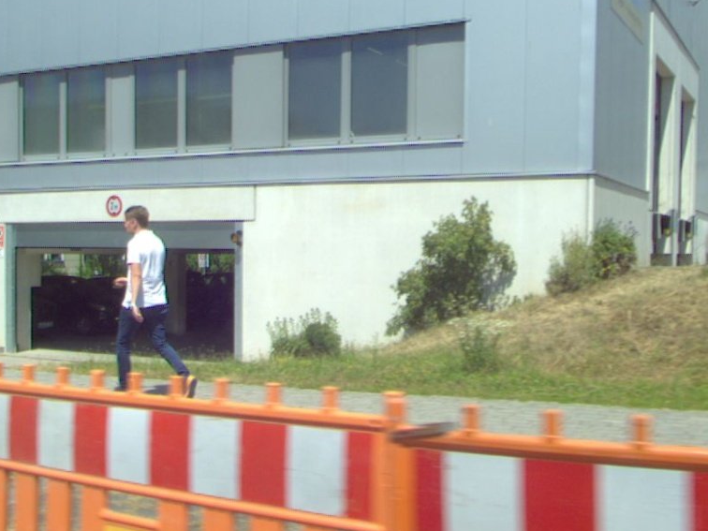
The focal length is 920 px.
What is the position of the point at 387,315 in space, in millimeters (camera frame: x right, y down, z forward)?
(530, 793, 15219)

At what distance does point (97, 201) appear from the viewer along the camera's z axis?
17.9m

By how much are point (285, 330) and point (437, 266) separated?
116 inches

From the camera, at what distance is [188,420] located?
7.98 m

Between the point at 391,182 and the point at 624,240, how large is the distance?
3.78 metres

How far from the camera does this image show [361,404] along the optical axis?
8872 millimetres

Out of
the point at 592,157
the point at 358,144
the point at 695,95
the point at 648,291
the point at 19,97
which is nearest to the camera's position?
the point at 648,291

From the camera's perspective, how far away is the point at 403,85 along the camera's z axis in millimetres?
15293

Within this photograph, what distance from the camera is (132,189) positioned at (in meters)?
17.5

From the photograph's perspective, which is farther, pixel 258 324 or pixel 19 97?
pixel 19 97

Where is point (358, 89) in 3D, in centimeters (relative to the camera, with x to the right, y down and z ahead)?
(6, -286, 1560)

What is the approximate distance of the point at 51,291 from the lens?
960 inches

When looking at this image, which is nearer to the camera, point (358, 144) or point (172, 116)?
point (358, 144)

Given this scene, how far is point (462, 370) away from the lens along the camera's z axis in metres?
10.2

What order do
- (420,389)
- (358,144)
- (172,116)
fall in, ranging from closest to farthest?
(420,389) < (358,144) < (172,116)

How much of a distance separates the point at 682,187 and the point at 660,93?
410 cm

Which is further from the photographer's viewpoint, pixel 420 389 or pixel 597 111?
pixel 597 111

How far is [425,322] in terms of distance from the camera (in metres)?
14.0

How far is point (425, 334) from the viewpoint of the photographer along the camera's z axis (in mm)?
13928

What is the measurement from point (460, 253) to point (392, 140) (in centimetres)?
273

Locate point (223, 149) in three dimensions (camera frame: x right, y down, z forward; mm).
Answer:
(-2405, -2047, 16771)

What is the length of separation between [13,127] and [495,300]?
11.0 metres

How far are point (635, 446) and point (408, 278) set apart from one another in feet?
25.3
